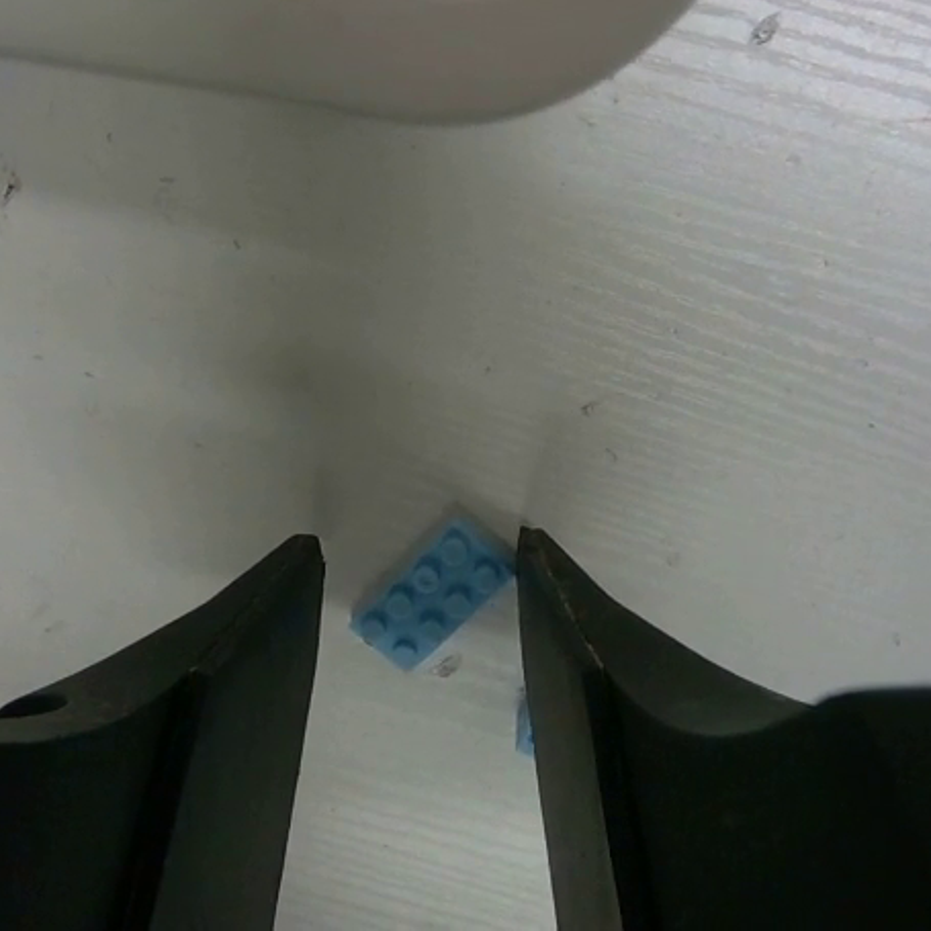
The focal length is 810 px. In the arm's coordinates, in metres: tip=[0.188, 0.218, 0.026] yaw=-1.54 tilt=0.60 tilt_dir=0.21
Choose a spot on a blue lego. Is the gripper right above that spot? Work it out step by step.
Blue lego: at (463, 567)
Going straight down, the gripper lands at: (419, 544)
Error right in the image: about 0.009 m
Error up in the image: about -0.004 m
Image right, in the arm's axes = (cos(yaw), sin(yaw)) = (cos(-1.54), sin(-1.54)) = (0.031, -1.000)
Image up, in the arm's axes = (-sin(yaw), cos(yaw)) = (1.000, 0.031)
Move = error right * image right + error up * image up = 0.009 * (0.031, -1.000) + (-0.004) * (1.000, 0.031) = (-0.004, -0.009) m
Target = tip + move = (0.188, 0.218) + (-0.004, -0.009) = (0.184, 0.209) m
Length of the move = sqrt((-0.004)^2 + (-0.009)^2) = 0.010 m
Lined up (within 0.02 m)? 0.010 < 0.02, so yes
